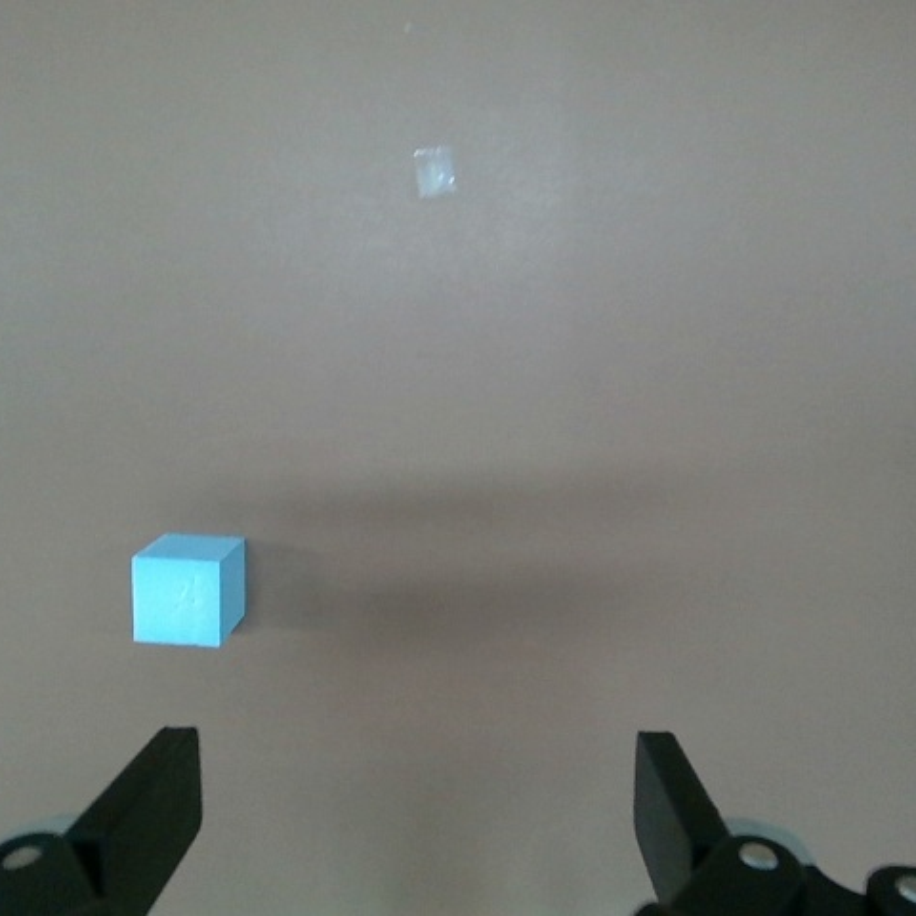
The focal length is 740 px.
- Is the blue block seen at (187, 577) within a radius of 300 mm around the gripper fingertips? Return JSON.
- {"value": false}
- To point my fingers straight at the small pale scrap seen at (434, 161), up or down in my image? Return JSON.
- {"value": "up"}
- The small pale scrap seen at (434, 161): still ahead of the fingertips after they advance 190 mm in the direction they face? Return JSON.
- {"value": true}
